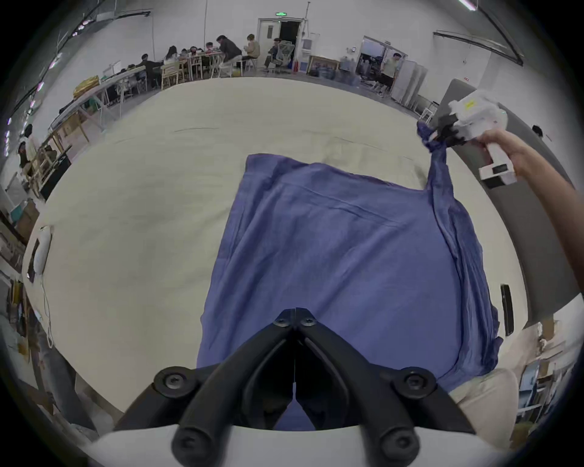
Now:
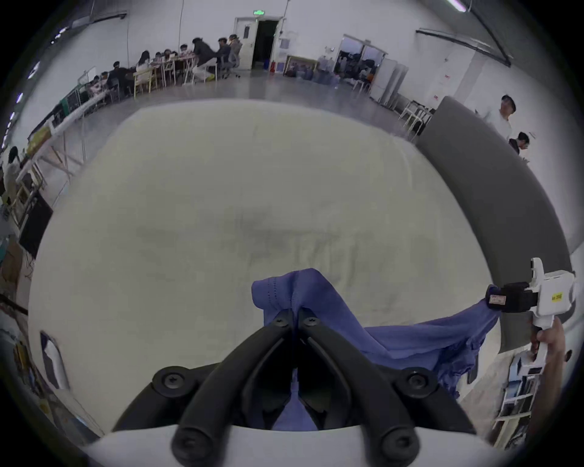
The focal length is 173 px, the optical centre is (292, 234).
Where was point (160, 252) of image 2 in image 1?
[192, 139]
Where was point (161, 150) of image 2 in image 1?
[200, 99]
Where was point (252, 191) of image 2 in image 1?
[277, 114]
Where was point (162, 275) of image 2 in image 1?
[189, 150]
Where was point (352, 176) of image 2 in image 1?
[365, 121]
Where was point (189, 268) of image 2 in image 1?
[216, 144]
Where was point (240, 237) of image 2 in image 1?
[265, 131]
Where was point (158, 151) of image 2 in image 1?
[197, 100]
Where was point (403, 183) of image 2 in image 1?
[415, 138]
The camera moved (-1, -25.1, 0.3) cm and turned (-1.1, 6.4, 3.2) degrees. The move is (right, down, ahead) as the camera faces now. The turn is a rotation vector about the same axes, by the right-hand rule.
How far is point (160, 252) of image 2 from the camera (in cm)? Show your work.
In image 1: (192, 139)
Lens distortion: too large to triangulate
Estimated depth ~ 28.7 cm
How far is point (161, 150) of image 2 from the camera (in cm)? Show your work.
In image 1: (200, 99)
Lens distortion: too large to triangulate
Estimated depth ~ 44.1 cm
